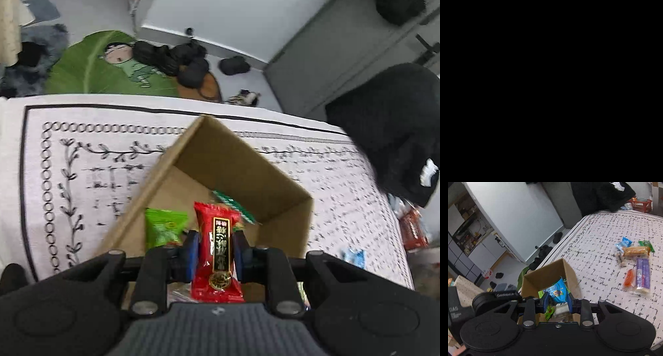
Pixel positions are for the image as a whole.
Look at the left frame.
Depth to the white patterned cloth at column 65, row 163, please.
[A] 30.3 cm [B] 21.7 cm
B
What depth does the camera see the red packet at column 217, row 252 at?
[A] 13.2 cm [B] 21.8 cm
A
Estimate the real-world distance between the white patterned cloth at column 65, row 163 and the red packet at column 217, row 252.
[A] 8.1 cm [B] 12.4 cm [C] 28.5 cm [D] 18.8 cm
D
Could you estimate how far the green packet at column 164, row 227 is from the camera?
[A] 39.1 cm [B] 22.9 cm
B
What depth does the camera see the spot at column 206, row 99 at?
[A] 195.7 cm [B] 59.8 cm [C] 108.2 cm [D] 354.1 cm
C
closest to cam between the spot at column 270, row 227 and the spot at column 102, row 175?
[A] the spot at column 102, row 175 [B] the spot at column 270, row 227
A
